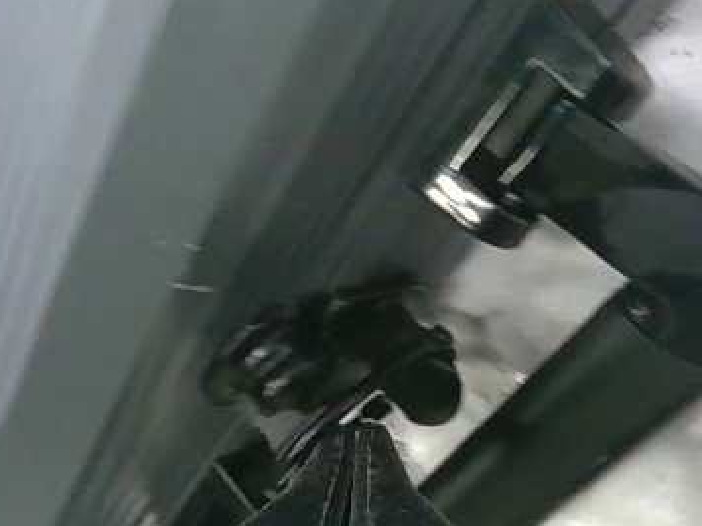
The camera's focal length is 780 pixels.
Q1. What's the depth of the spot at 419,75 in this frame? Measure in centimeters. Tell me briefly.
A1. The range from the camera to the spot at 419,75 is 11.0 cm.

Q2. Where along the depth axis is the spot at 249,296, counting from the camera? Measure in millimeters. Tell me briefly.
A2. The spot at 249,296 sits 128 mm from the camera.

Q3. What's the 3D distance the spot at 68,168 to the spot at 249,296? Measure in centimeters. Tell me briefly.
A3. A string stretched from the spot at 68,168 to the spot at 249,296 would measure 3.5 cm.

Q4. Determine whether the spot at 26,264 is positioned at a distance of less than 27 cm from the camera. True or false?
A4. true

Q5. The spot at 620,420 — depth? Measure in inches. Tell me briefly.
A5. From where the picture was taken, the spot at 620,420 is about 5.7 in away.

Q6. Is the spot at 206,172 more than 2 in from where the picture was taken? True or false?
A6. true

